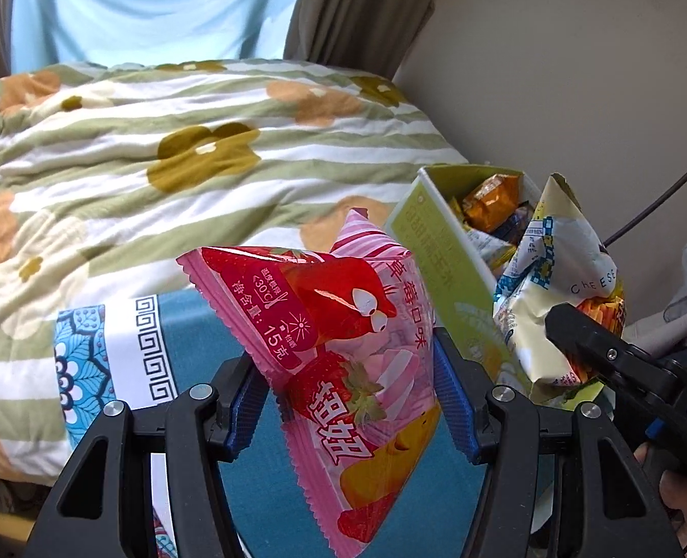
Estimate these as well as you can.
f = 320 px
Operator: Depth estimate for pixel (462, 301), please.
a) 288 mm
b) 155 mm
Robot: a
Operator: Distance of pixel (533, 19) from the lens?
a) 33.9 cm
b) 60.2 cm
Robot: b
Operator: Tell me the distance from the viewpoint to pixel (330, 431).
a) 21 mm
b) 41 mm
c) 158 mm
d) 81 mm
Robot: d
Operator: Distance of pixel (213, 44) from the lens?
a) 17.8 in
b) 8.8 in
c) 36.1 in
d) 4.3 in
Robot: c
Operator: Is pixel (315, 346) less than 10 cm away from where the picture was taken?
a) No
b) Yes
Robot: b
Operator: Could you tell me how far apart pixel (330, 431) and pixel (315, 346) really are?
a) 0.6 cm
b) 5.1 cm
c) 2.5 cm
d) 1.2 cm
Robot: c
